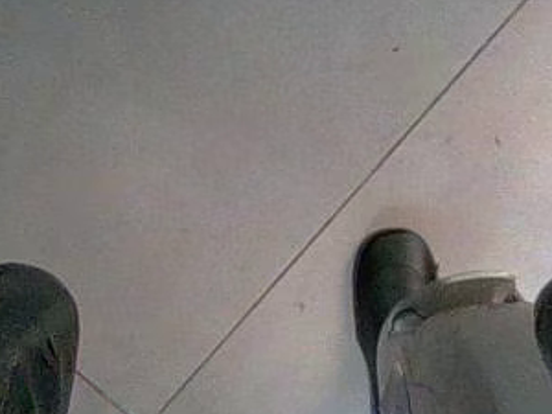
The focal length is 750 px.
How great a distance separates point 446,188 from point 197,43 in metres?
0.231

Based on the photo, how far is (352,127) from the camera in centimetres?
61.1

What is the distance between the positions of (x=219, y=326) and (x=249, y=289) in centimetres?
4.2

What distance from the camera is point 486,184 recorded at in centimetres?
61.0

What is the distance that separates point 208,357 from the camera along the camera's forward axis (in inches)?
25.41

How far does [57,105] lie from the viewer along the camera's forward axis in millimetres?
631

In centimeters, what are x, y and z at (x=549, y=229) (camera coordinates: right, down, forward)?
(21.6, 1.8, 60.0)

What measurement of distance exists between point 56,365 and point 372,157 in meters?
0.539

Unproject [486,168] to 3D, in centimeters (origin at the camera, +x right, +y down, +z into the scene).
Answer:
(16.8, -3.1, 60.8)

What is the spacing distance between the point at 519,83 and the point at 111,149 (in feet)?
1.090

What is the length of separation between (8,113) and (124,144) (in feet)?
0.341

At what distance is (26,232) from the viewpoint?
0.646m

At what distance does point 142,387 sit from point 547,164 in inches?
15.26

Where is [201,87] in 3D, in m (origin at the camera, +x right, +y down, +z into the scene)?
(-0.060, -0.096, 0.616)

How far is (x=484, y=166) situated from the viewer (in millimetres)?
608

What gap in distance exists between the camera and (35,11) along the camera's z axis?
0.627 m

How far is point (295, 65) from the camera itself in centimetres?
60.8

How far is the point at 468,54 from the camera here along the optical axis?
598mm
